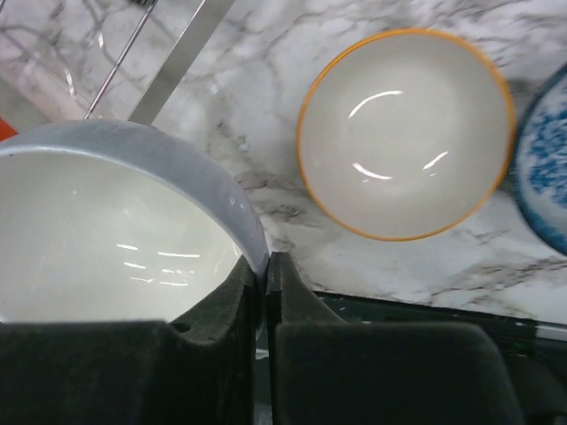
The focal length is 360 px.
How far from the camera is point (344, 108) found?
0.223 m

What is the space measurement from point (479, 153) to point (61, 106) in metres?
0.308

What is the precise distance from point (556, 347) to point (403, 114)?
0.204 m

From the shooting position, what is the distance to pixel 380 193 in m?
0.234

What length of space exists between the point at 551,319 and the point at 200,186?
10.85 inches

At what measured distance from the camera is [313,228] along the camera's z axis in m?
0.274

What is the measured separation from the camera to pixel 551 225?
0.635 feet

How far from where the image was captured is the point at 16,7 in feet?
0.889

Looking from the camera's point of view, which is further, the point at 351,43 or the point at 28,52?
the point at 28,52

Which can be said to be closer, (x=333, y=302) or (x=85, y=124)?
(x=85, y=124)

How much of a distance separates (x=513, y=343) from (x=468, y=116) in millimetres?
173

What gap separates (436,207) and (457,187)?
1.6 cm

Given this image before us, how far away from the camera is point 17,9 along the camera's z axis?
27.1cm

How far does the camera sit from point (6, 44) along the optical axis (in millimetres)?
282

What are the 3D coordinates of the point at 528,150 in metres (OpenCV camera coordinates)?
(0.144, -0.036, 0.210)

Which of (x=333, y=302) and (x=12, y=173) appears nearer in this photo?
(x=12, y=173)

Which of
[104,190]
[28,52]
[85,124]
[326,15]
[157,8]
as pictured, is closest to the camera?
[85,124]

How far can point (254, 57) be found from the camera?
0.245 m

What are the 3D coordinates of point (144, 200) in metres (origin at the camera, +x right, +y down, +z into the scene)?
(-0.059, -0.005, 0.152)

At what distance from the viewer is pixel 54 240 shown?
14.6 centimetres

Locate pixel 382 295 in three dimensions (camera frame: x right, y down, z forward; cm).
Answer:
(7.7, 6.4, 27.7)

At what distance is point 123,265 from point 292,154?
0.142 meters

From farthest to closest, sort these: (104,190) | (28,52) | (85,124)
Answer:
(28,52) → (104,190) → (85,124)
